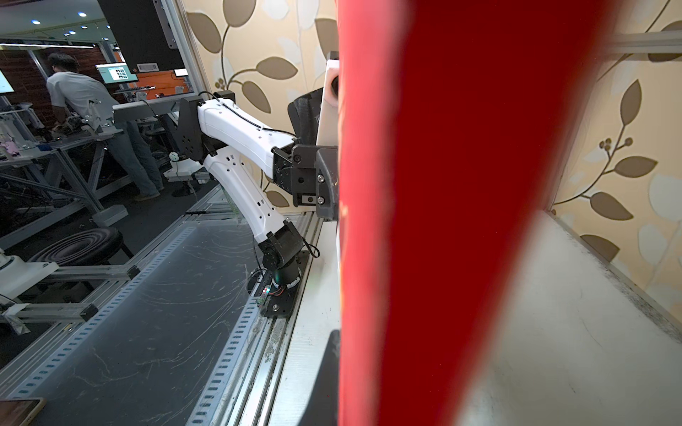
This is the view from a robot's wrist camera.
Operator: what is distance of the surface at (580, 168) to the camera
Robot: 0.622 metres
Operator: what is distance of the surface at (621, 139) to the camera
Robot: 0.517 metres
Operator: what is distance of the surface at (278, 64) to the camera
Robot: 0.670 metres
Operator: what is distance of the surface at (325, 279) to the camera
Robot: 0.597 metres
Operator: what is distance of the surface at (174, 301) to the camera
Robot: 0.597 metres
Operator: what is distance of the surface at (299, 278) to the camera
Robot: 0.597 metres
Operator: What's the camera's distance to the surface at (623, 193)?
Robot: 0.514 metres
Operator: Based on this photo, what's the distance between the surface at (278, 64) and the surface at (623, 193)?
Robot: 0.877 metres
